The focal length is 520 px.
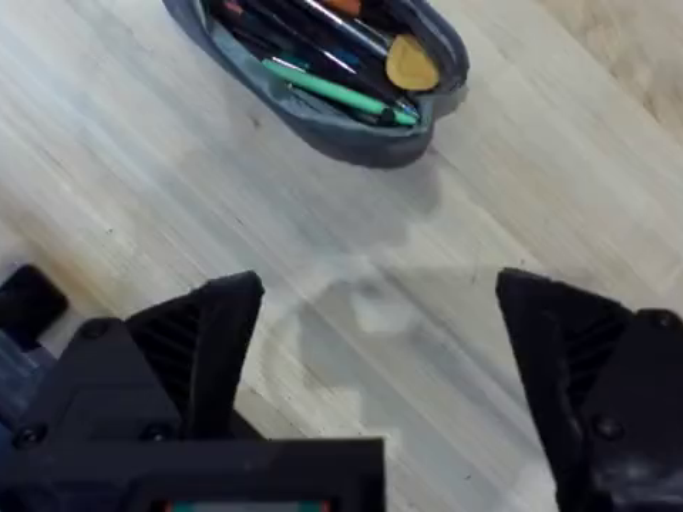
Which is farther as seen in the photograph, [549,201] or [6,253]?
[6,253]

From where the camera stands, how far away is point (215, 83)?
397 millimetres

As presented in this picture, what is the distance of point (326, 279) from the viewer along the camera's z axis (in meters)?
0.397

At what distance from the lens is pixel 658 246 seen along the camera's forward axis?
1.231 ft

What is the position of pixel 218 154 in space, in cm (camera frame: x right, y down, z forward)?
(-9.2, -7.7, 39.9)

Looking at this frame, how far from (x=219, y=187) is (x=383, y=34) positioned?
0.535 feet

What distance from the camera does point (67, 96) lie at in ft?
1.334

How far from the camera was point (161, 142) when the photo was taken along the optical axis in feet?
1.320

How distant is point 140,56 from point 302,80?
0.135 meters

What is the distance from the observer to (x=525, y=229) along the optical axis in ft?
1.256

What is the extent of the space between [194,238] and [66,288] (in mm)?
106

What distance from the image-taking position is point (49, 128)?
0.409 metres

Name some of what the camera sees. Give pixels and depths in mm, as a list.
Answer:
- open bag [327, 86]: 358 mm

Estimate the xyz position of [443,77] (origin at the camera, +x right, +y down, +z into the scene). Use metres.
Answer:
(0.070, -0.123, 0.352)

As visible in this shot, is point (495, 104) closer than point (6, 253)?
Yes

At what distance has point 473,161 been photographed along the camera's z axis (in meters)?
0.384

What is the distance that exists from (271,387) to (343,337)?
0.068 m

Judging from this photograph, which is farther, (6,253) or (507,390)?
(6,253)
